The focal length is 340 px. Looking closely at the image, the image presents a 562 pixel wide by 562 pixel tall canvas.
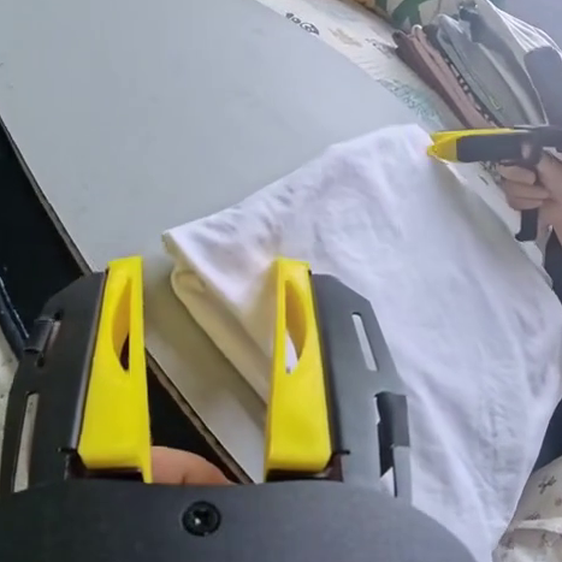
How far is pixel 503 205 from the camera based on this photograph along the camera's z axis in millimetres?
597

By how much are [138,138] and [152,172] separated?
0.05m

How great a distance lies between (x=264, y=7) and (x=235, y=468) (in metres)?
0.84

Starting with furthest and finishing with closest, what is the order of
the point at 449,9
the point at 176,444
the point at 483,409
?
the point at 449,9 > the point at 483,409 > the point at 176,444

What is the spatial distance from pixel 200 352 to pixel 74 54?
1.364ft

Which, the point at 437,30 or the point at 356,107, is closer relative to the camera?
the point at 356,107

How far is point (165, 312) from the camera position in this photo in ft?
0.78

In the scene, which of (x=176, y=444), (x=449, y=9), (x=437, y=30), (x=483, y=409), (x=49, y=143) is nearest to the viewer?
(x=176, y=444)

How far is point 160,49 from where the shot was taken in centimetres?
38.5

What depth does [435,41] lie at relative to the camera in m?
0.76

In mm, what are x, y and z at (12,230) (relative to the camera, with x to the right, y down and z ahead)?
(-216, -39, 214)

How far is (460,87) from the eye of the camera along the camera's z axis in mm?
750

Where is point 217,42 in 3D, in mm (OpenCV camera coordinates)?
(-85, -374, 443)

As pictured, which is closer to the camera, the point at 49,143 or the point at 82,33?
the point at 49,143

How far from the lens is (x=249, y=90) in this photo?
0.40 m

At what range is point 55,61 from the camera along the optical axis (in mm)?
306

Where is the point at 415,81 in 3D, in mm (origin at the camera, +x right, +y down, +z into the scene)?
(373, -499, 760)

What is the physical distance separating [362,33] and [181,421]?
1057 mm

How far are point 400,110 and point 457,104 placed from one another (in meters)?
0.35

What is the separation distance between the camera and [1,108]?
24.7cm

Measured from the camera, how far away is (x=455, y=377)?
1.022 feet

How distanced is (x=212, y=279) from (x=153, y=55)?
35.4 cm

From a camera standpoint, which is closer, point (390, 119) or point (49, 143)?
point (49, 143)
